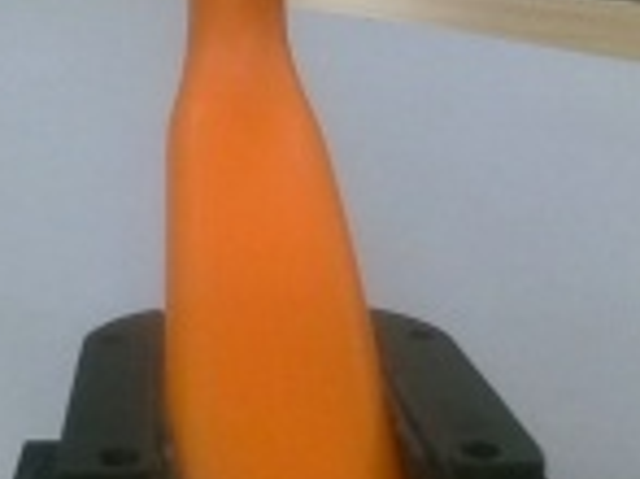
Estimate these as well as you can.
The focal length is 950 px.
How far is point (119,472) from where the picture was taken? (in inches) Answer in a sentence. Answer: Looking through the camera, point (119,472) is about 2.9 in away.
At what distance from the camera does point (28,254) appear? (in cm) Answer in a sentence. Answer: Point (28,254) appears at a camera distance of 26.5 cm.
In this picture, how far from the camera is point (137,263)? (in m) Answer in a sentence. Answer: The estimated depth of point (137,263) from the camera is 0.261 m.
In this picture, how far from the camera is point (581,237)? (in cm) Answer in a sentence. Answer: The depth of point (581,237) is 26.9 cm.
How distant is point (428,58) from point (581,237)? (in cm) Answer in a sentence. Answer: The actual distance between point (581,237) and point (428,58) is close to 11.6 cm.
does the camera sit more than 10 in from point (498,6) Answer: Yes
